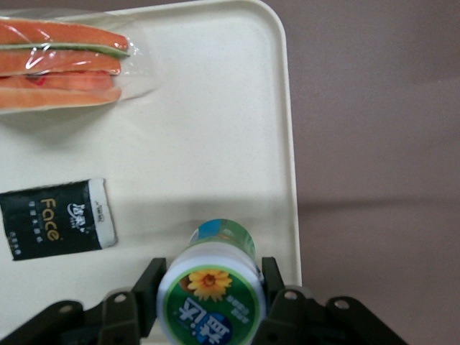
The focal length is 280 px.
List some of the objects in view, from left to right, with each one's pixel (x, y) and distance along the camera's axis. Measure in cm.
- wrapped sandwich: [44, 65]; 16.1 cm
- black tissue packet: [74, 217]; 20.5 cm
- white tray: [213, 139]; 22.0 cm

